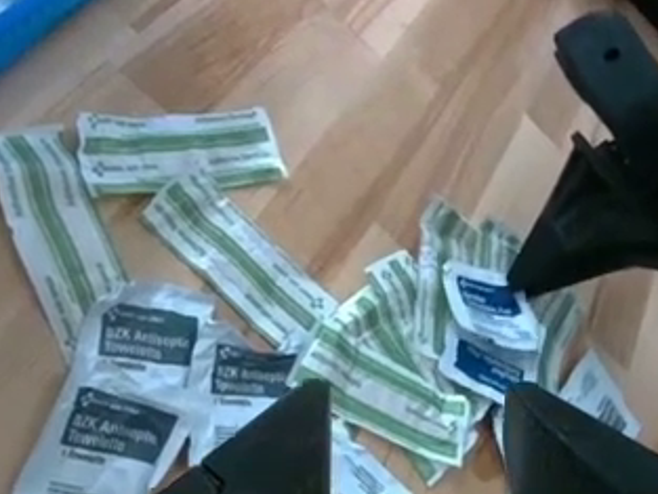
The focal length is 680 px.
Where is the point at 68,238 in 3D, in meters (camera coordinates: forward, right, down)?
(0.249, -0.093, -0.003)

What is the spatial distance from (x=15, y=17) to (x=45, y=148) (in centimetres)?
5.6

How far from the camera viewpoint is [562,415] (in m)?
0.086

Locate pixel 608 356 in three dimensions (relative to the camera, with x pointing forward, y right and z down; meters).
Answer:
(0.374, 0.158, 0.062)

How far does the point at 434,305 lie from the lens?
0.321 metres

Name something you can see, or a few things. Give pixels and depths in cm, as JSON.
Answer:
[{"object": "packet", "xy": [490, 316], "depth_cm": 33.1}]

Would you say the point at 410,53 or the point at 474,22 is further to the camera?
the point at 474,22

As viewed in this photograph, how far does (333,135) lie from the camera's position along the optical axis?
33.5cm

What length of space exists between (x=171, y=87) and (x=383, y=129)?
0.109 metres

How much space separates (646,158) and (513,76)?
0.183 meters

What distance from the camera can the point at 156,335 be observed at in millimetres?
251

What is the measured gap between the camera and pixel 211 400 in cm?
25.1

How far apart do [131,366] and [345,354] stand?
0.090 meters

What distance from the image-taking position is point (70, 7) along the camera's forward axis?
26.9cm

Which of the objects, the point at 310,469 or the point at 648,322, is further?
the point at 648,322

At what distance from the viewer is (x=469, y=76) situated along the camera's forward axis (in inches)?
15.85

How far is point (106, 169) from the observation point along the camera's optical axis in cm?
26.6

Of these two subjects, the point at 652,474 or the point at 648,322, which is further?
the point at 648,322
